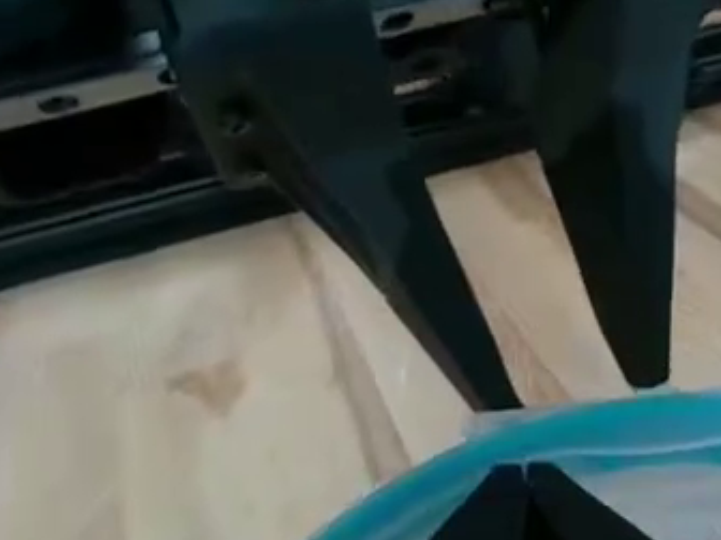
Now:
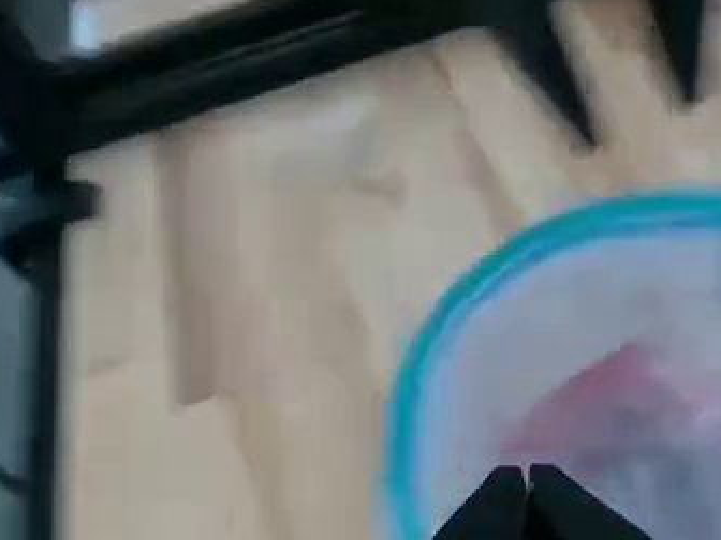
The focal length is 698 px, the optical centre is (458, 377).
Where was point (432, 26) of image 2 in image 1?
[301, 199]
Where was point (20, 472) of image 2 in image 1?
out of view
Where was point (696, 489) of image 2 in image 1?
out of view
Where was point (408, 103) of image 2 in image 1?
[260, 283]
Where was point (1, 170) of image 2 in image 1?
out of view
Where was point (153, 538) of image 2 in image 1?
out of view
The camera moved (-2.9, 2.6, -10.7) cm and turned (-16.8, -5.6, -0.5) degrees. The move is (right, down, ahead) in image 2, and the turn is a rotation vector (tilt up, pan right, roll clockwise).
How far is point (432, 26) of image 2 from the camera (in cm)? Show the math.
Same point in image 1: (301, 199)
Lens distortion: small
Without the rotation = (301, 199) rotated by (16.8, 5.6, 0.5) degrees = (359, -40)
Shift in x = 359 - 432 = -73 px
Pixels from centre = 359 - 458 = -99 px
Depth = (focal length × move right - pixels from centre × move ahead) / shift = (698 × (-2.9) - (-99) × (-10.7)) / (-73) = (-2024.2 - 1059.3) / (-73) = -3083.5 / (-73) = 42.2 cm
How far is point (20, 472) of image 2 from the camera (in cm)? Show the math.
Same point in image 1: out of view, so can't triangulate
Depth by eye ≈ 30.4 cm
